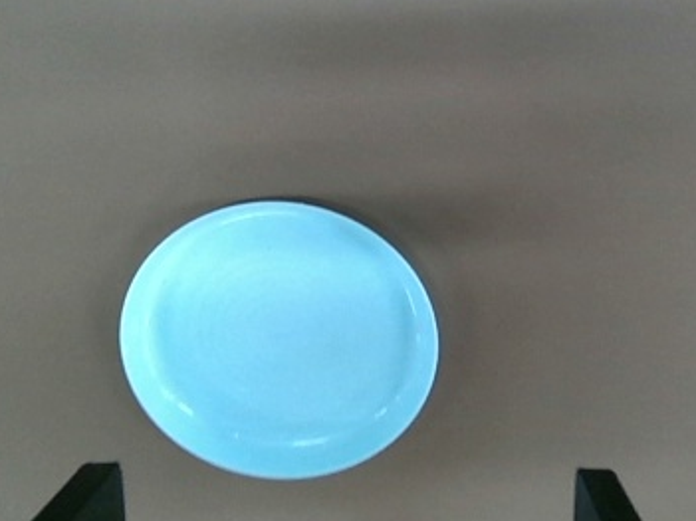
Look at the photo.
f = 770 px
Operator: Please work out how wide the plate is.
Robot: 18.6 cm
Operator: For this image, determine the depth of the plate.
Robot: 46.3 cm
